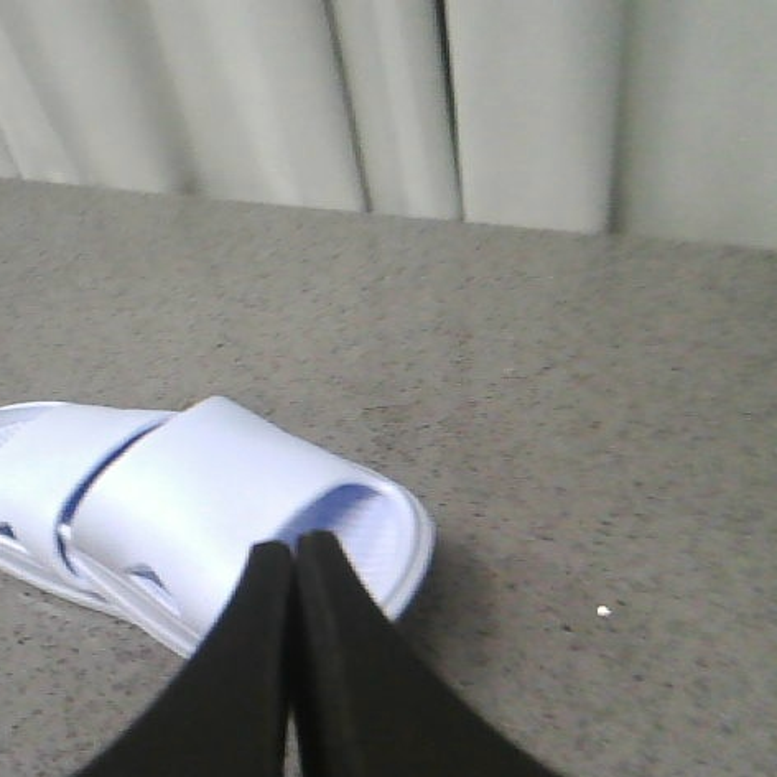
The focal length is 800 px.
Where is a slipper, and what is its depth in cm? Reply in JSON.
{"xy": [130, 511], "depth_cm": 29.6}
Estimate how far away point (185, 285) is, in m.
0.579
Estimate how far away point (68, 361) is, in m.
0.540
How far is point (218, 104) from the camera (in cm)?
61.1
